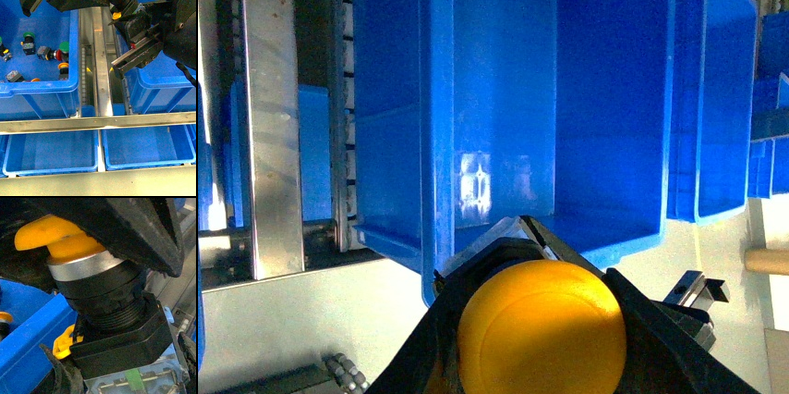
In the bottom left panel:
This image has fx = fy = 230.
Relative to the camera, the yellow button at [63, 343] sits at a depth of 0.085 m.
Relative to the camera, the spot at [142, 373] sits at a depth of 0.082 m.
Relative to the camera, the spot at [170, 248] sits at a depth of 0.064 m.
Relative to the camera, the spot at [23, 243] sits at a depth of 0.063 m.
Relative to the camera, the spot at [18, 267] sits at a depth of 0.079 m.
